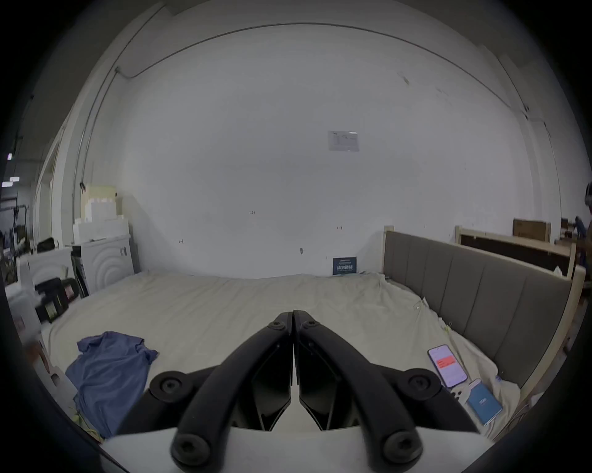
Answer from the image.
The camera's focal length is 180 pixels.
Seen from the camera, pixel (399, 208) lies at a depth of 116.9 cm.
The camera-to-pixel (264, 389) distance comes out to 6.0 cm.
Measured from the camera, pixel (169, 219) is 122.5 cm away.
